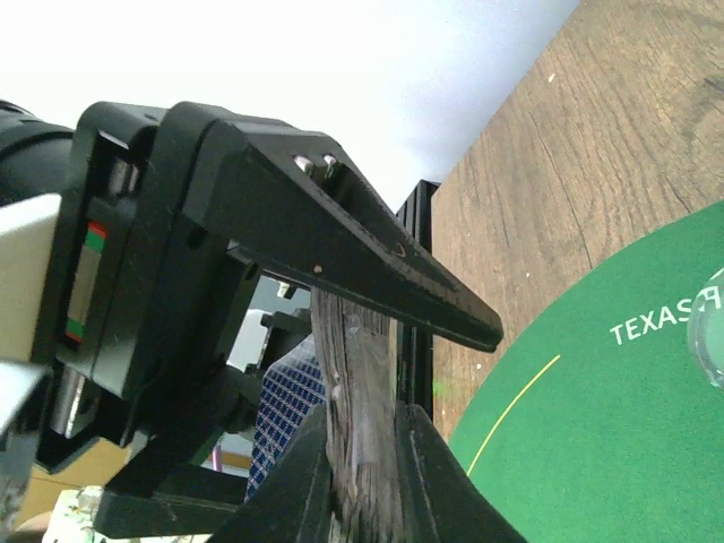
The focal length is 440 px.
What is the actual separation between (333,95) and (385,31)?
10.2 centimetres

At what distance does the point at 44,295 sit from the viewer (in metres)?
0.092

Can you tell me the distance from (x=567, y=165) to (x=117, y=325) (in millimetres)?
320

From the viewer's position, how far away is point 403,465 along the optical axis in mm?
67

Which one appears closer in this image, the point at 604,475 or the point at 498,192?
the point at 604,475

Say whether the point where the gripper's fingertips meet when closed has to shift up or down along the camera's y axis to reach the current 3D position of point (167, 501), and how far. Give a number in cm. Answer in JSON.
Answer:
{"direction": "down", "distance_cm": 2.5}

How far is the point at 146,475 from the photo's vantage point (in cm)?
11.6

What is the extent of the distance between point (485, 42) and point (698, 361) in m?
0.420

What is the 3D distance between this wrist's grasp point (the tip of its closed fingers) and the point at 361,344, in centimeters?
1.9

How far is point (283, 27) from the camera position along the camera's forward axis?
0.496 meters

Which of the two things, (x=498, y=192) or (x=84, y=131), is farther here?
(x=498, y=192)

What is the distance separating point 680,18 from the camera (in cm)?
26.8

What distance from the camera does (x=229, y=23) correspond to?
497 millimetres

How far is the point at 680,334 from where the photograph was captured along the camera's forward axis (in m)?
0.197

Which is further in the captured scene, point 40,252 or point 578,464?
point 578,464

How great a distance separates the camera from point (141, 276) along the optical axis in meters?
0.090

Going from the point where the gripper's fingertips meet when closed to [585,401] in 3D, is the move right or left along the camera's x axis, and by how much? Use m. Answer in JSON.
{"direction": "right", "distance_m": 0.119}

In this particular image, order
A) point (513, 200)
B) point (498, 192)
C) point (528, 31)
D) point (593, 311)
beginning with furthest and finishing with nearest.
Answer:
point (528, 31) → point (498, 192) → point (513, 200) → point (593, 311)

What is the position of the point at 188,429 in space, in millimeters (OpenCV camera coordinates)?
(-52, 48, 134)

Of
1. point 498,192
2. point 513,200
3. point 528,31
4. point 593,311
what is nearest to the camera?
point 593,311

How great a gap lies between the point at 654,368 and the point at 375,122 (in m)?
0.460

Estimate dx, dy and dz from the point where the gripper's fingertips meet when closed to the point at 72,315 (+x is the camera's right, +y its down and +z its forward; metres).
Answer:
(-0.065, -0.025, 0.001)

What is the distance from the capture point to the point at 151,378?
0.114 m

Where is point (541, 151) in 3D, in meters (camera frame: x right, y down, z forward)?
(0.150, -0.099, 0.363)

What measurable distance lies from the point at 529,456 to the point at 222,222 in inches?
9.59

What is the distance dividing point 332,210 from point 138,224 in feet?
0.125

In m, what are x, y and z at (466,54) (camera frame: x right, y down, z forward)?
(0.121, -0.245, 0.497)
